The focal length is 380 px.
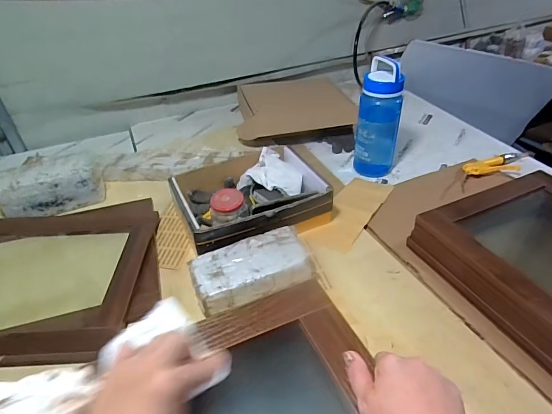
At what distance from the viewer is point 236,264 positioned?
2.260 feet

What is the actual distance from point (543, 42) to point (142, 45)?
1684 mm

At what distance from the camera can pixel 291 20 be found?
136.7 centimetres

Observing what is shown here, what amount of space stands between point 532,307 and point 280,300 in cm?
38.6

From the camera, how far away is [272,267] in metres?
0.681

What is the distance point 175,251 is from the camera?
83.2 cm

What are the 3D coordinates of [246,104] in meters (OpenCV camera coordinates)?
(-0.096, -0.330, 1.235)

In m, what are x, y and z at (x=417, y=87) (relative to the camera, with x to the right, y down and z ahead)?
(0.645, -0.544, 1.747)

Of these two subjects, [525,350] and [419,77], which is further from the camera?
[419,77]

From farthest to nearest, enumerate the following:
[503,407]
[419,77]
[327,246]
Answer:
1. [419,77]
2. [327,246]
3. [503,407]

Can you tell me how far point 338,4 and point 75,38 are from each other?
881 mm

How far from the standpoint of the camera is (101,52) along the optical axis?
4.079ft

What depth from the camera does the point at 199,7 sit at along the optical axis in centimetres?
131.9

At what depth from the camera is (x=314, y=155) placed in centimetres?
111.9

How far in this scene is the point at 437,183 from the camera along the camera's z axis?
0.990m

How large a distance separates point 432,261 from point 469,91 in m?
1.238

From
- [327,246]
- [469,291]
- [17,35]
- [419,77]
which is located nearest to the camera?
[469,291]

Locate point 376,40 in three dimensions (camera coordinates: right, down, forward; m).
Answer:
(0.406, -0.674, 1.549)

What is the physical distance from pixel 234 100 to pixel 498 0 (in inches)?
49.29

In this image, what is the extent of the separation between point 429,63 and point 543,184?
39.82 inches

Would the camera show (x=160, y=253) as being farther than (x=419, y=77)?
No

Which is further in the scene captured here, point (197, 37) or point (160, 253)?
point (197, 37)

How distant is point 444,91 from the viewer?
5.639 feet
